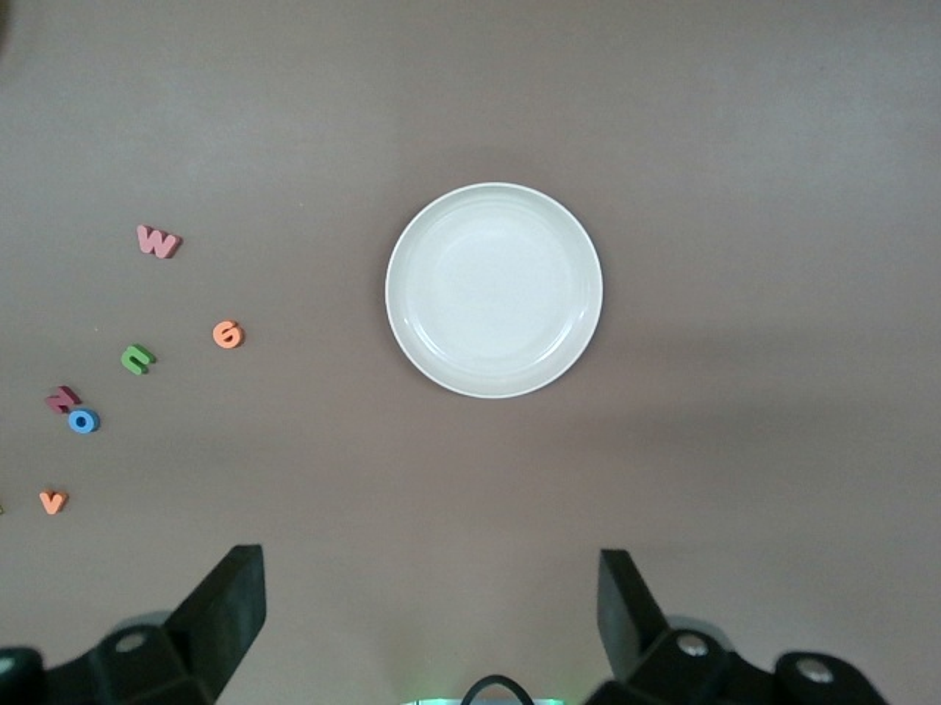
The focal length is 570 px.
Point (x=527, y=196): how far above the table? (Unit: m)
about 0.019 meters
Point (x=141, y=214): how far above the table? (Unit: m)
about 0.000 meters
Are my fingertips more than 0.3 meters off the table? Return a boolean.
true
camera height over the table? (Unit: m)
about 0.543 meters
